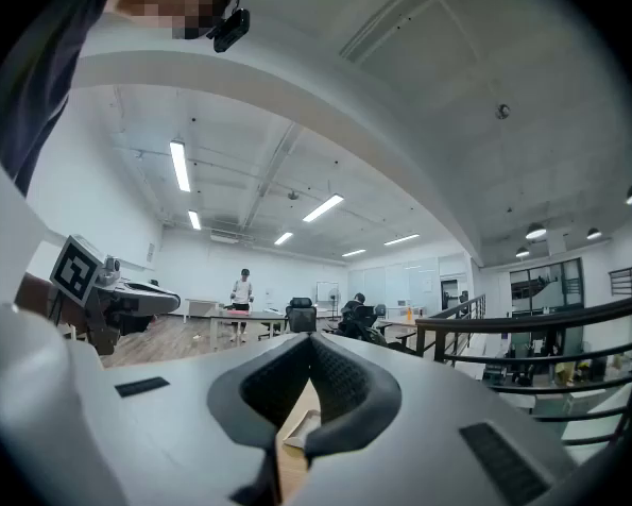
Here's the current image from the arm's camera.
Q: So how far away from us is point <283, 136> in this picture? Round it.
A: 205 cm.
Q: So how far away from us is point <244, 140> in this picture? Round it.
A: 209 cm.
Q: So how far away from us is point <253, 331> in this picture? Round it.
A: 399 cm.
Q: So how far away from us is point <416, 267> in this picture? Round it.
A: 483 cm.
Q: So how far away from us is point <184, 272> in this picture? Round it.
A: 439 cm.
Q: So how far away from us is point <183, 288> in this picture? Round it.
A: 428 cm.
